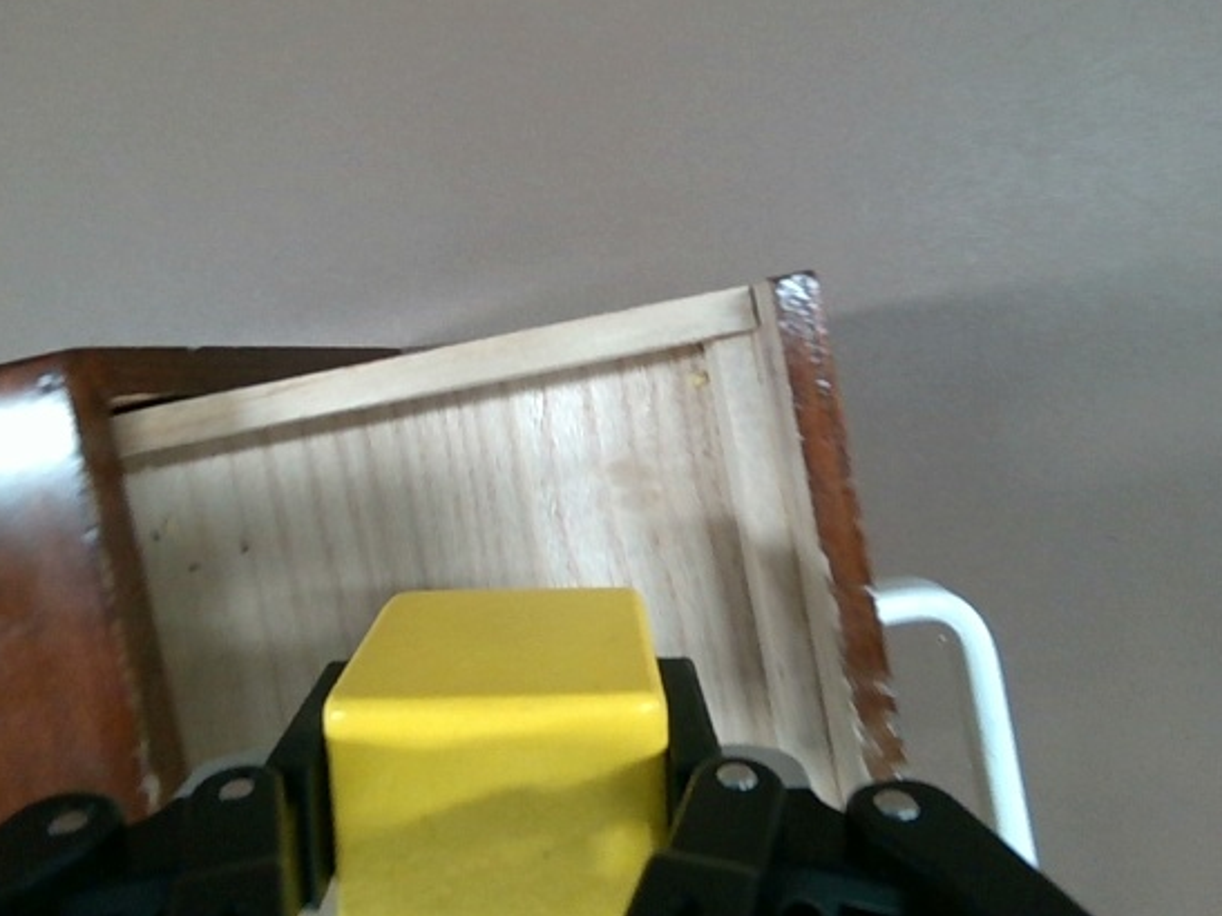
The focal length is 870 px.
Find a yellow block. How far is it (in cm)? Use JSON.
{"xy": [494, 718], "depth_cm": 12.9}
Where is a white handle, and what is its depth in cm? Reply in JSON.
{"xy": [905, 599], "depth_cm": 20.8}
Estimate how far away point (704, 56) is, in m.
0.352
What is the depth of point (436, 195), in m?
0.370
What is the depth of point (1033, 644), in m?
0.344
